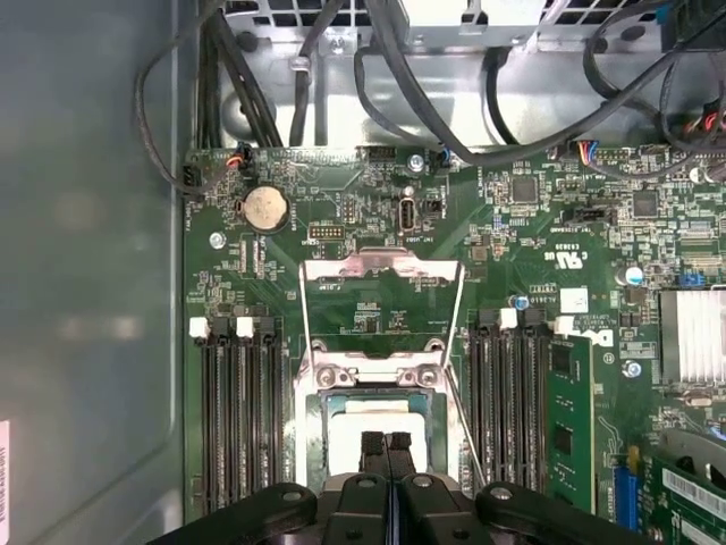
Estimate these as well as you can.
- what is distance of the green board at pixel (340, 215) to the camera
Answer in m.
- 0.213 m
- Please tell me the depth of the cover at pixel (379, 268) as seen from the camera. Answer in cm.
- 21.1 cm
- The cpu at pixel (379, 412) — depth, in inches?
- 7.9 in
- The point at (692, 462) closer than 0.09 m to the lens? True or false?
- false
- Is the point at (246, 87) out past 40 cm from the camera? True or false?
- false
